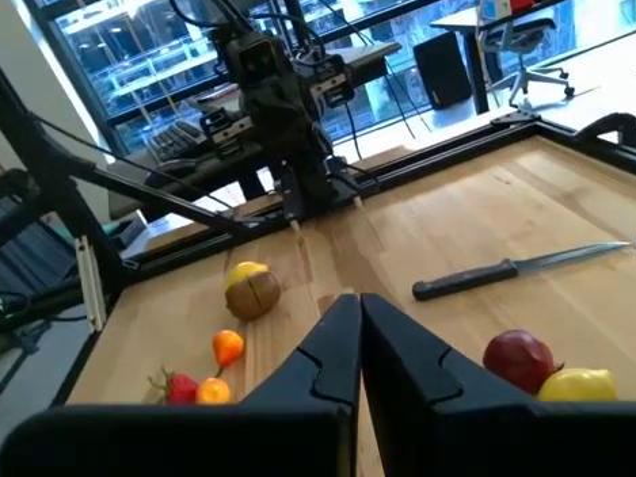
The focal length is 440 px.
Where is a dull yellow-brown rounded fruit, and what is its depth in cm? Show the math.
Pixel: (252, 287)
Endpoints: (227, 306), (273, 275)
Apparent size = √((273 − 227)² + (306 − 275)²) = 55 px
True size ≈ 6.5 cm
Distance from the camera = focal length × true size / apparent size = 440 × 6.5 / 55 = 52.0 cm
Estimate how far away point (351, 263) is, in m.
0.56
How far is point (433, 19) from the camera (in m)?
3.45
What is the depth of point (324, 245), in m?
0.63
